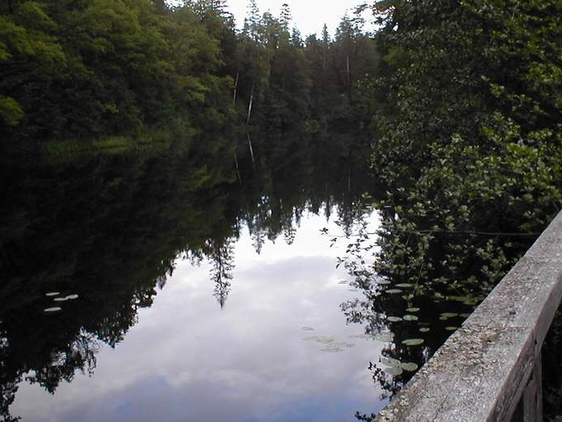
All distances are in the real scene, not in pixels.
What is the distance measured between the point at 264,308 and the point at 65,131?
29050 millimetres

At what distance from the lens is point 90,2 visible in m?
34.9

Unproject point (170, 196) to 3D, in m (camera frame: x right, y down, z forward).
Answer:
(-3.70, -0.48, 20.31)

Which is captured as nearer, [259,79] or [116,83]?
[116,83]

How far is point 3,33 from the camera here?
24.6 meters

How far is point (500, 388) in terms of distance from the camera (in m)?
1.09

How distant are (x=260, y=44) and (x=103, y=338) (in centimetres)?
6461

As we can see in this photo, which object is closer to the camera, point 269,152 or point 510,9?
point 510,9

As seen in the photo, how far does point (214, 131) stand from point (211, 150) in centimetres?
2085

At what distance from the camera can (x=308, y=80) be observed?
77.6m

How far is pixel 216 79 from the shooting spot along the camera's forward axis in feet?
201

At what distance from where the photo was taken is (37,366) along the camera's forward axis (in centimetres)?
695

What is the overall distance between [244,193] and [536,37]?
53.5ft

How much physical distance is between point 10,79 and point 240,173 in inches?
453

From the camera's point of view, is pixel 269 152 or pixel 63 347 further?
pixel 269 152

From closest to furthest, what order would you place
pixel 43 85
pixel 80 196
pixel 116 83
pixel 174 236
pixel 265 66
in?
pixel 174 236, pixel 80 196, pixel 43 85, pixel 116 83, pixel 265 66

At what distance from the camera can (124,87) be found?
41157 millimetres

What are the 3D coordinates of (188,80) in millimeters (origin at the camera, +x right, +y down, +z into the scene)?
(-8036, -11320, 52789)

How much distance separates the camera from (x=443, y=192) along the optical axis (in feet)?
27.7

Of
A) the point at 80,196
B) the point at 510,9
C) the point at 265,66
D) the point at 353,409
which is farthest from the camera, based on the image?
the point at 265,66

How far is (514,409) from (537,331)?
324mm

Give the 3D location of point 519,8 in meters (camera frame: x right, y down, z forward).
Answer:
(3.32, -2.82, 8.28)

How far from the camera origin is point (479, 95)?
9655 mm
